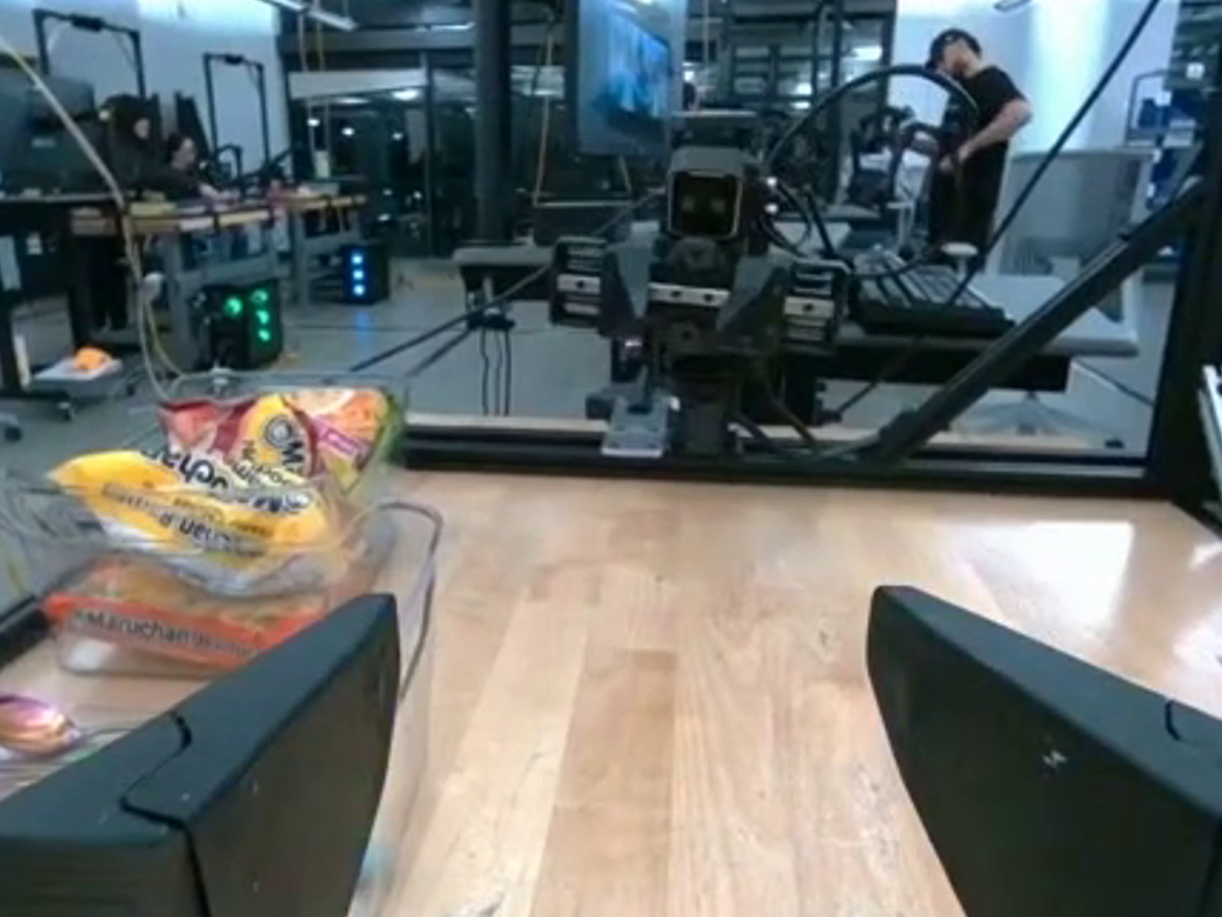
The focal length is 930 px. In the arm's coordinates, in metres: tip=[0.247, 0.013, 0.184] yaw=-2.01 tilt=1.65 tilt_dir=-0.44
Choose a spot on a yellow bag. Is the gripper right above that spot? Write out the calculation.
Yellow bag: pixel (226, 481)
Going straight down, the gripper lands: below the image
Gap right in the image ≈ -0.170 m
Gap up in the image ≈ 0.339 m
Image right, in the arm's axes = (cos(yaw), sin(yaw)) = (cos(-2.01), sin(-2.01)) = (-0.425, -0.905)
Image up, in the arm's axes = (-sin(yaw), cos(yaw)) = (0.905, -0.425)
Move = gap right · image right + gap up · image up = -0.170 · (-0.425, -0.905) + 0.339 · (0.905, -0.425) = (0.379, 0.010) m
Target = tip + move = (0.247, 0.013) + (0.379, 0.010) = (0.626, 0.023) m
Distance to move = √(0.379² + 0.010²) = 0.379 m
Lined up (within 0.02 m)? 0.379 ≥ 0.02, so no
